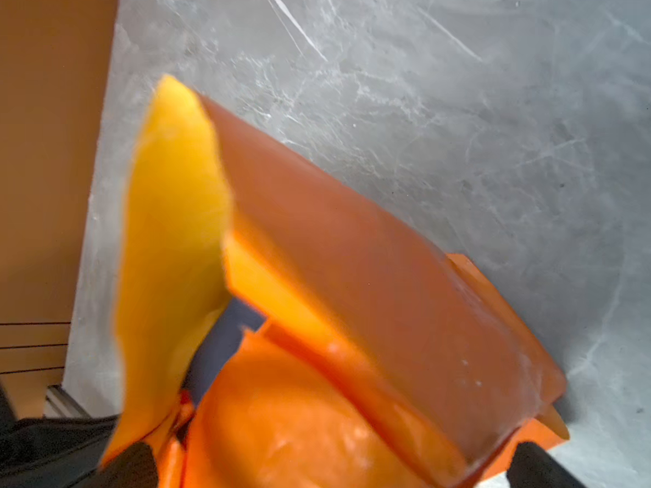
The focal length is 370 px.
real distance point column 489, row 161 to point column 506, row 266 (m):
0.056
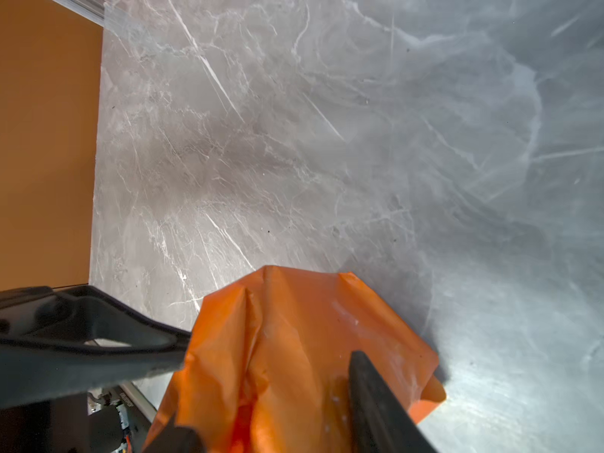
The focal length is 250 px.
real distance point column 57, row 56 to point column 94, row 295 (m):
0.701
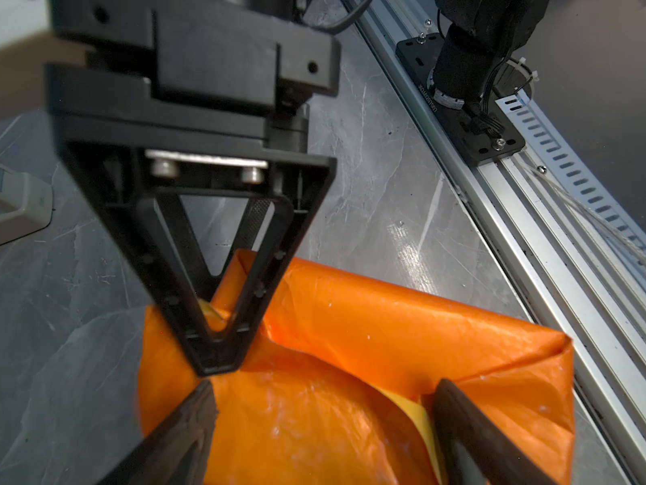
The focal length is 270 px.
real distance point column 135, row 322 to point column 269, row 115 (m):
0.241
